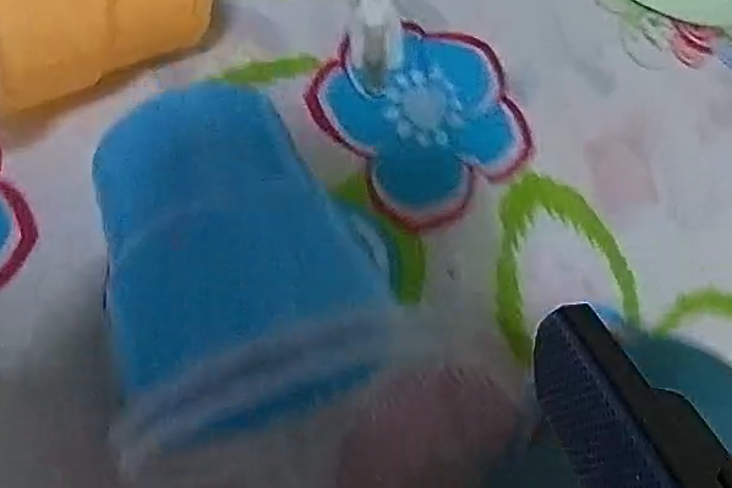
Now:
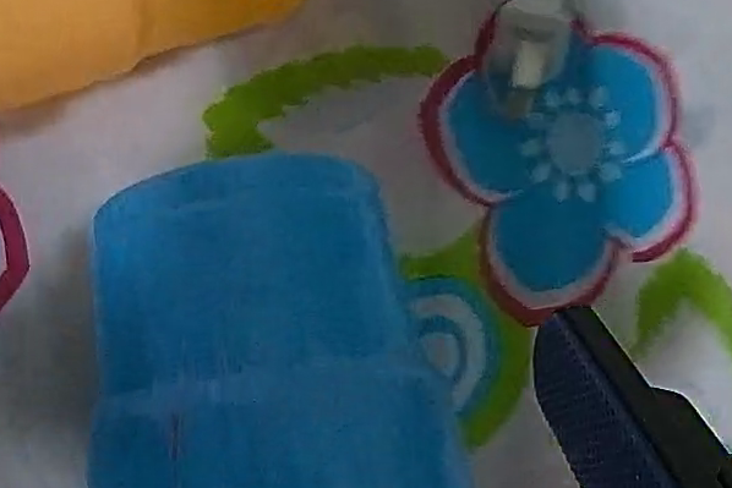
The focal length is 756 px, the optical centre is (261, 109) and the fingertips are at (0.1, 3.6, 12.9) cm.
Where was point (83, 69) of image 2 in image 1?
[72, 73]
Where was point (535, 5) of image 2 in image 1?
[379, 19]
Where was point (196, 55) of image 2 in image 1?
[139, 80]
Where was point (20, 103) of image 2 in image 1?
[30, 100]
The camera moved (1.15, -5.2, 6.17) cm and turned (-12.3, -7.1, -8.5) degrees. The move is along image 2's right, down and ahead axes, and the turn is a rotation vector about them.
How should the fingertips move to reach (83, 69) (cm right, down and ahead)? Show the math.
Same point in image 1: (72, 73)
Lens distortion: small
With the camera's turn undone = (72, 73) rotated by (12.3, 7.1, 8.5) degrees = (184, -112)
Parallax in y = -112 − 69 = -181 px
Pixels from centre = -112 − 109 = -221 px
Depth = (focal length × move down − pixels from centre × move ahead) / parallax = (756 × (-5.2) − (-221) × 6.17) / (-181) = (-3931.2 − (-1363.57)) / (-181) = -2567.63 / (-181) = 14.2 cm
Right of the camera = (x − centre x) × depth / focal length = (83 − 261) × 14.2 / 756 = -3.3 cm
Down from the camera = (y − centre y) × depth / focal length = (69 − 109) × 14.2 / 756 = -0.8 cm
Offset = (right, down, depth) − fingertips = (-3.3, -0.8, 14.2) − (0.1, 3.6, 12.9) = (-3.4, -4.4, 1.3) cm
Is that point where the fingertips would close? no
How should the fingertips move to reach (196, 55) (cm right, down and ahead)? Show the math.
Same point in image 1: (139, 80)
Lens distortion: small
With the camera's turn undone = (139, 80) rotated by (12.3, 7.1, 8.5) degrees = (249, -96)
Parallax in y = -96 − 55 = -151 px
Pixels from centre = -96 − 109 = -205 px
Depth = (focal length × move down − pixels from centre × move ahead) / parallax = (756 × (-5.2) − (-205) × 6.17) / (-151) = (-3931.2 − (-1264.85)) / (-151) = -2666.35 / (-151) = 17.7 cm
Right of the camera = (x − centre x) × depth / focal length = (196 − 261) × 17.7 / 756 = -1.5 cm
Down from the camera = (y − centre y) × depth / focal length = (55 − 109) × 17.7 / 756 = -1.3 cm
Offset = (right, down, depth) − fingertips = (-1.5, -1.3, 17.7) − (0.1, 3.6, 12.9) = (-1.6, -4.9, 4.8) cm
Is that point where the fingertips would close? no
